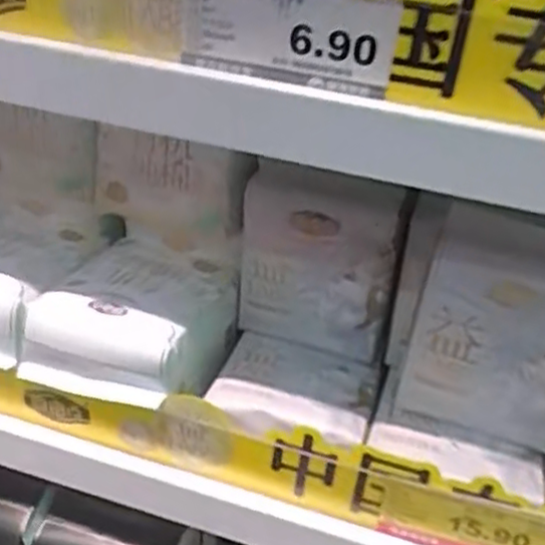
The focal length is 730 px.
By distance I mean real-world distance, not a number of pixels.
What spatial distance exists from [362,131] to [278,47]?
50 millimetres

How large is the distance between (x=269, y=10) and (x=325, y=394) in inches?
8.55

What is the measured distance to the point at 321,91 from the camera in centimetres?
30.2

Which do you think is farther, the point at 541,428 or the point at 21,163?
the point at 21,163

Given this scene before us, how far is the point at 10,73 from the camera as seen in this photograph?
33.0 cm

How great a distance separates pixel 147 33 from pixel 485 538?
0.295 m

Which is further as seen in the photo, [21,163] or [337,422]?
[21,163]

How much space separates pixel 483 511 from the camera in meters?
0.370

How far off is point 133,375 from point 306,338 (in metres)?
0.112

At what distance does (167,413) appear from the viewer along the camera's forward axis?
39.8 centimetres

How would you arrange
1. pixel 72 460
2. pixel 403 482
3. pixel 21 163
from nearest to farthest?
pixel 403 482, pixel 72 460, pixel 21 163

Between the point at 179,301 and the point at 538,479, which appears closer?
the point at 538,479

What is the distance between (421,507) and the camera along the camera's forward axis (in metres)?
0.380

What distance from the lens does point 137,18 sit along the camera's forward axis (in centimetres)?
31.2

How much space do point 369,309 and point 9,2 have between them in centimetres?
25.1

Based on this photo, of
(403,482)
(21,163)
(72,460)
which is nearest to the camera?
(403,482)

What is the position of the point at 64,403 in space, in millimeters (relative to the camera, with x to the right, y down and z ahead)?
(-121, 76, 420)

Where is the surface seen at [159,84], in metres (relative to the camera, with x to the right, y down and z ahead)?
(-0.046, -0.077, 0.302)

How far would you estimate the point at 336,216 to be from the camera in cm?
41.4

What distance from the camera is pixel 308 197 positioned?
1.344ft

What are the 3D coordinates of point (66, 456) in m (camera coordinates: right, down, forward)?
(-0.122, 0.109, 0.426)

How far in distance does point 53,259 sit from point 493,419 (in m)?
0.274

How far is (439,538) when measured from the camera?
38.5cm
